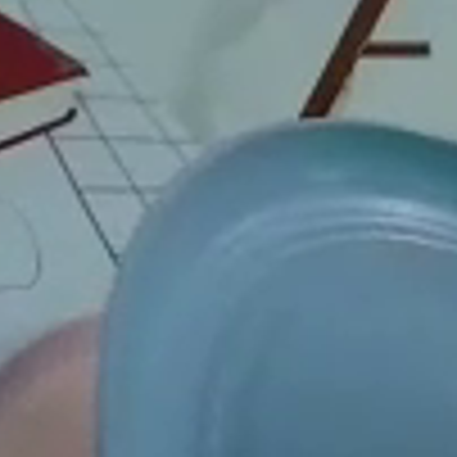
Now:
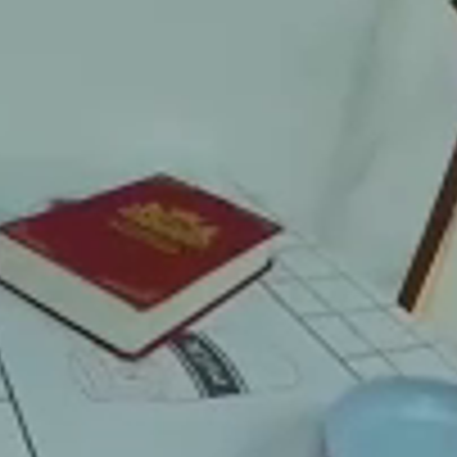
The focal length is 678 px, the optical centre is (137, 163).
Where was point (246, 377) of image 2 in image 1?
out of view
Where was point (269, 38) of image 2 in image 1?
out of view
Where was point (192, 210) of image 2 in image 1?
out of view
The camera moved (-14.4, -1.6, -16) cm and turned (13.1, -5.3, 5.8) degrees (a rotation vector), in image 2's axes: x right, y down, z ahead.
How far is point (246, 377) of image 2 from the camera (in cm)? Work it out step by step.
Match in image 1: out of view, so can't triangulate
Estimated depth ≈ 52.5 cm
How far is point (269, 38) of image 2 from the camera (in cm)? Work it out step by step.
Match in image 1: out of view, so can't triangulate
Estimated depth ≈ 93.8 cm
